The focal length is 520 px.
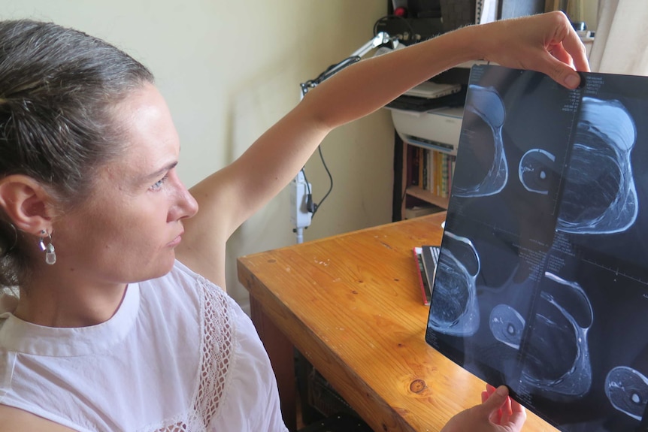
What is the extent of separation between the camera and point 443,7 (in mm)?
1787

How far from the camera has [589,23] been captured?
159 cm

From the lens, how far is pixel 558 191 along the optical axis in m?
0.67

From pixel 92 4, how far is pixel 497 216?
4.86 feet

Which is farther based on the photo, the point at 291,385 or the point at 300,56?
the point at 300,56

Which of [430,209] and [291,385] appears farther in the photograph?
[430,209]

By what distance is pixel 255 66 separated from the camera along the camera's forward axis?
193 centimetres

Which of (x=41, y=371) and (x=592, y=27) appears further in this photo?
(x=592, y=27)

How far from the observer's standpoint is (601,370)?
0.64m

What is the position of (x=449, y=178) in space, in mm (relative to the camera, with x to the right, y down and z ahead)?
(504, -151, 2088)

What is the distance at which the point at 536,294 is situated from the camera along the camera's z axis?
2.28 feet

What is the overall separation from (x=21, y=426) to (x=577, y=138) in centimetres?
74

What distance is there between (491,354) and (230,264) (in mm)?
1476

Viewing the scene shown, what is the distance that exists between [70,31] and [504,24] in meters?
0.56

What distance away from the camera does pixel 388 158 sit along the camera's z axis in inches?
92.2

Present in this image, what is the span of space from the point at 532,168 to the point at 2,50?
65cm

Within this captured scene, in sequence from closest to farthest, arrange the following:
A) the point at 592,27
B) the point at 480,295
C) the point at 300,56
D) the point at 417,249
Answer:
the point at 480,295 → the point at 417,249 → the point at 592,27 → the point at 300,56

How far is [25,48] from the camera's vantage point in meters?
0.56

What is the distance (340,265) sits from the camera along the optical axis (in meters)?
1.22

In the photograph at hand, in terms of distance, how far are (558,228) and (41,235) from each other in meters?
0.63

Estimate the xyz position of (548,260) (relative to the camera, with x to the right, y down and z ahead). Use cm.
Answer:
(29, 6, 68)

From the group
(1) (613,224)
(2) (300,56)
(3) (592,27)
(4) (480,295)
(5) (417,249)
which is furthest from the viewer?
(2) (300,56)

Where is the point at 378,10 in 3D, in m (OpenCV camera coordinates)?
(0.22, -0.84, 2.12)
